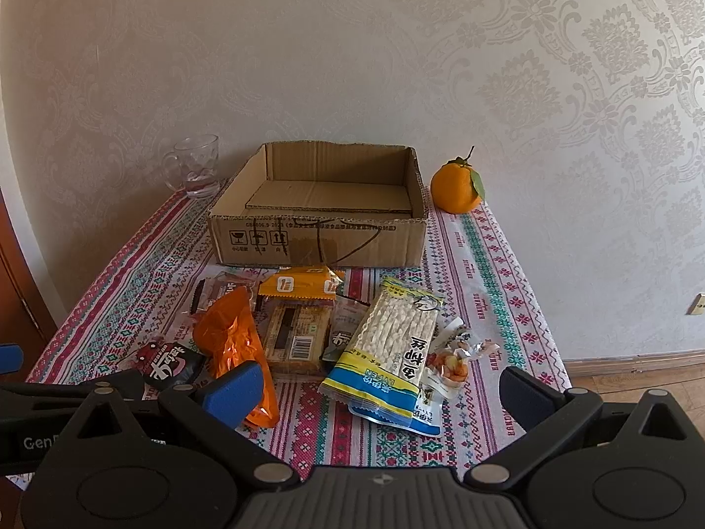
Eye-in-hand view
In the horizontal range covered by the yellow packet located at <300, 282> and the orange fruit located at <456, 186>, is the yellow packet located at <300, 282> at the right or left end?
=> left
Sorting by position in the frame with the highest in the image listed first, which of the orange fruit located at <456, 186> or the yellow packet located at <300, 282> comes first?
=> the orange fruit
To nest the yellow packet located at <300, 282> onto the orange fruit located at <456, 186>, which horizontal direction must the yellow packet located at <300, 282> move as the camera sees it: right or left?
=> right
If the image is covered over from the top downward, is the yellow packet located at <300, 282> hidden before the orange fruit located at <456, 186>?
=> no
